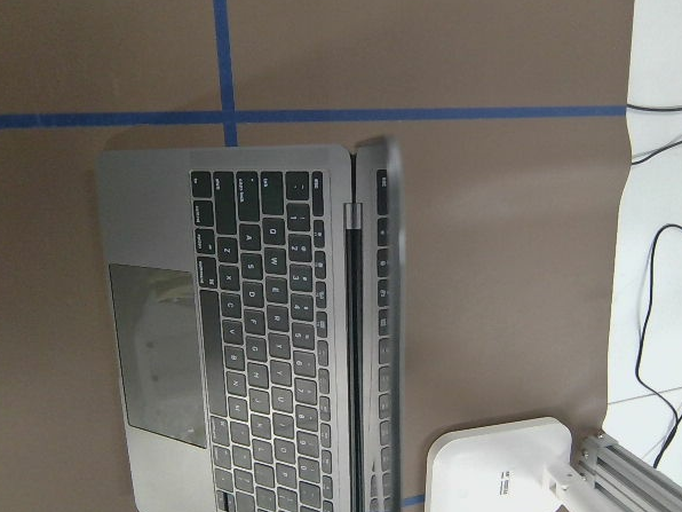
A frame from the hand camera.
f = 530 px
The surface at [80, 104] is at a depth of 40.2 cm.
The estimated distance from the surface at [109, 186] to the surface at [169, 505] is 26.7 cm.
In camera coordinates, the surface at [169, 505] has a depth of 44.5 cm.
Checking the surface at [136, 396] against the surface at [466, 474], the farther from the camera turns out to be the surface at [466, 474].
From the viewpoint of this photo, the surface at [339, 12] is 44.1 cm away.
